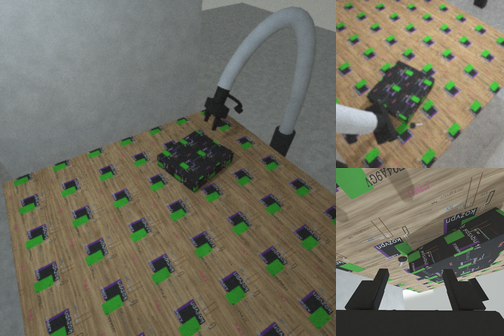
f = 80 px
How far does the box seen at (465, 246) lie from the point of view of this shot?
A: 28.6 cm B: 102.5 cm C: 54.1 cm D: 15.1 cm
Answer: D
Which of the surface at (451, 262) and the key seen at (402, 260) is the camera farther from?
A: the surface at (451, 262) B: the key seen at (402, 260)
Answer: B
distance from camera to the surface at (419, 281)?
A: 83.6 cm B: 48.6 cm
Answer: B
